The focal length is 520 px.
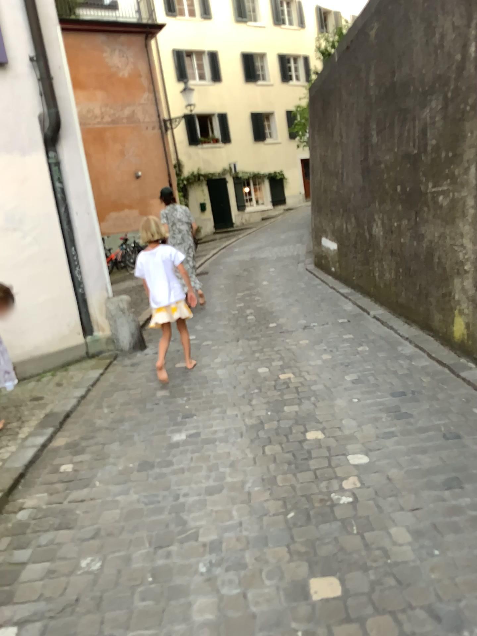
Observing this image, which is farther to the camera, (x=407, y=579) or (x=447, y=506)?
(x=447, y=506)

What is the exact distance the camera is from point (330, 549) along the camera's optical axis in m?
2.04

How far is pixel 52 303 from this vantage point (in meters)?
4.68

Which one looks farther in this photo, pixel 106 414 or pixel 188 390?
pixel 188 390

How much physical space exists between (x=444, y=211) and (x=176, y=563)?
313cm

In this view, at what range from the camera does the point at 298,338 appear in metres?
4.77

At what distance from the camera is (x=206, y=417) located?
3354mm

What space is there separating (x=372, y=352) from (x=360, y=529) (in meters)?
2.21

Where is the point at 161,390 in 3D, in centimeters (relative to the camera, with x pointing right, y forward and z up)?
(-58, 390, -55)

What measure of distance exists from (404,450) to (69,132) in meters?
4.01

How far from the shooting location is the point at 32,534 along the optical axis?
2.35 m

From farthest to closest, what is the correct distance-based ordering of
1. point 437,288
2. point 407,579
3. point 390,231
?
1. point 390,231
2. point 437,288
3. point 407,579

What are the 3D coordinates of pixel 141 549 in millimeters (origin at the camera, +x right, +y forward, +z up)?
(-407, 2168, -969)

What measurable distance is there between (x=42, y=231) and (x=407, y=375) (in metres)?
3.26

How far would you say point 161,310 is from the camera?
4156mm

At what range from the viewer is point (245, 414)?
333 centimetres

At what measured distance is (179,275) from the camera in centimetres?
419

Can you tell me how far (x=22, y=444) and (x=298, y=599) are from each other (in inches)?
80.2

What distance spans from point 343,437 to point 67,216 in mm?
3340

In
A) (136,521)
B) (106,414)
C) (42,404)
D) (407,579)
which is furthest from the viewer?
(42,404)

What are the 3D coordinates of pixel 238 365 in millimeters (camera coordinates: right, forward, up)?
(-8, 4250, -400)

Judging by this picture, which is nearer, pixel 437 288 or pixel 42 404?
pixel 42 404

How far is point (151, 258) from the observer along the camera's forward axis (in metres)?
4.16
